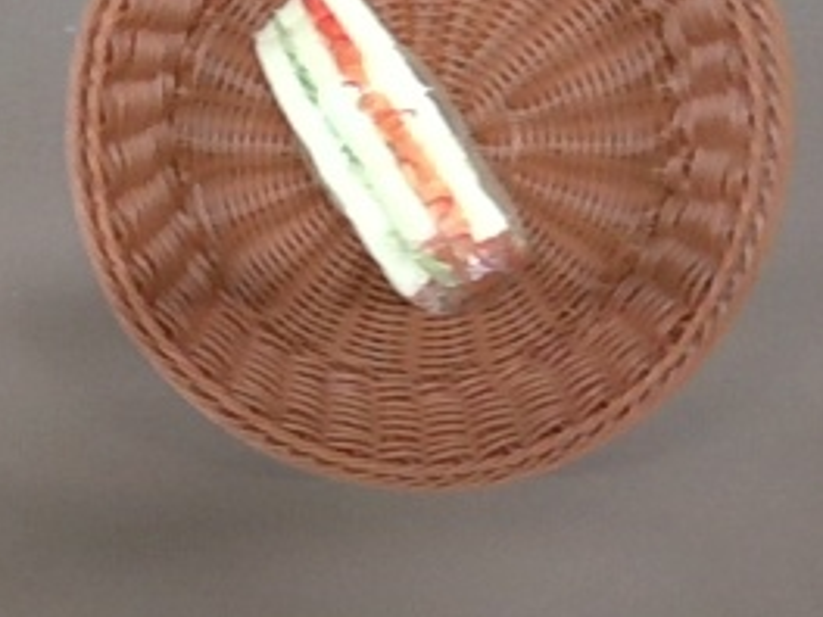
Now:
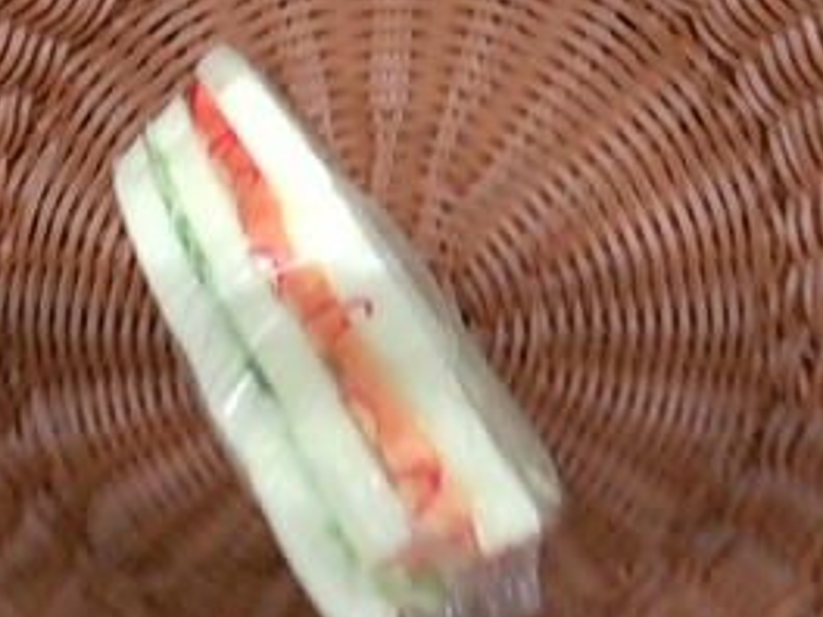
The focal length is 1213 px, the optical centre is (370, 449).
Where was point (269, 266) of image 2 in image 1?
[355, 92]
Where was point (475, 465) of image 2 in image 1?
[472, 197]
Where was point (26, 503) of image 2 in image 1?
[190, 257]
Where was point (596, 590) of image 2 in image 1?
[553, 320]
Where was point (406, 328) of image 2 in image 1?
[435, 124]
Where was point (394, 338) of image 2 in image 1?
[428, 129]
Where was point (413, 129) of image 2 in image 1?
[439, 15]
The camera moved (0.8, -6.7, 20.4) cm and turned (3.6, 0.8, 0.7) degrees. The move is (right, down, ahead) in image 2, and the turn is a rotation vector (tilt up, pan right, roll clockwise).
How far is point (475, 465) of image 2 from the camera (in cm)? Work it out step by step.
In image 1: (472, 197)
Lens distortion: small
Corrected for the turn = (472, 197) rotated by (-3.6, -0.8, -0.7) degrees = (451, 275)
Shift in y = 275 - 465 = -190 px
Pixels from centre = 275 - 449 = -174 px
Depth = (focal length * move down - pixels from centre * move ahead) / shift = (1213 * (-6.7) - (-174) * 20.4) / (-190) = (-8127.1 - (-3549.6)) / (-190) = -4577.5 / (-190) = 24.1 cm
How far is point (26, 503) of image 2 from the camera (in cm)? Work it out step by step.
In image 1: (190, 257)
Lens distortion: small
Corrected for the turn = (190, 257) rotated by (-3.6, -0.8, -0.7) degrees = (172, 336)
Shift in y = 336 - 503 = -167 px
Pixels from centre = 336 - 449 = -113 px
Depth = (focal length * move down - pixels from centre * move ahead) / shift = (1213 * (-6.7) - (-113) * 20.4) / (-167) = (-8127.1 - (-2305.2)) / (-167) = -5821.9 / (-167) = 34.9 cm
